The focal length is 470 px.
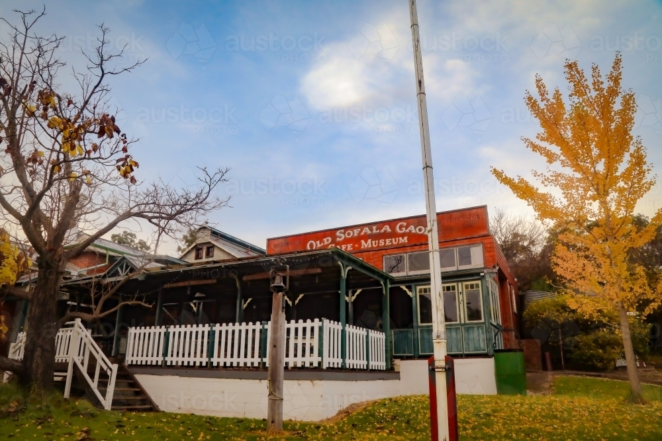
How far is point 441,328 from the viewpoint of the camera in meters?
6.03

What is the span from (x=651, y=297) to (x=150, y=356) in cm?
1343

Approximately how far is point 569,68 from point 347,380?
410 inches

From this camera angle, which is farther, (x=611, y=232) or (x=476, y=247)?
(x=476, y=247)

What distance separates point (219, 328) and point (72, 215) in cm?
450

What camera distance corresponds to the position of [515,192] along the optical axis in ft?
43.8

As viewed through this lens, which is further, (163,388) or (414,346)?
(414,346)

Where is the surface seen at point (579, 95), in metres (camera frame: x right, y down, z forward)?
(6.80, -3.42, 12.95)

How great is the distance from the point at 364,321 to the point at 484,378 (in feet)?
15.1

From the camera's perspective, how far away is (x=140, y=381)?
1292 centimetres

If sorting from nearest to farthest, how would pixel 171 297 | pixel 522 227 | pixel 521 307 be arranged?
pixel 171 297, pixel 521 307, pixel 522 227

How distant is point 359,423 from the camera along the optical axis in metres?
9.65

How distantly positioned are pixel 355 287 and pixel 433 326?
1086cm

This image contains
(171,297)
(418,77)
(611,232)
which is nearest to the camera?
(418,77)

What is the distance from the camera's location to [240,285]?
14.3 m

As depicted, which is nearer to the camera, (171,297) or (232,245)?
(171,297)

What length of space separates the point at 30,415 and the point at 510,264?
37074mm

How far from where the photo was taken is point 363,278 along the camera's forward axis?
51.7 feet

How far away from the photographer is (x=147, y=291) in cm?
1745

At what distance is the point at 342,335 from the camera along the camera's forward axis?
1184 cm

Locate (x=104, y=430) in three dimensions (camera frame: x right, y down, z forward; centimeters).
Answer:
(-407, 377, 850)

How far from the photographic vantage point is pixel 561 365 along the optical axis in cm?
2267

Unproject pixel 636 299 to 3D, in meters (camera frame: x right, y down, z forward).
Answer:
(7.99, 2.06, 12.38)
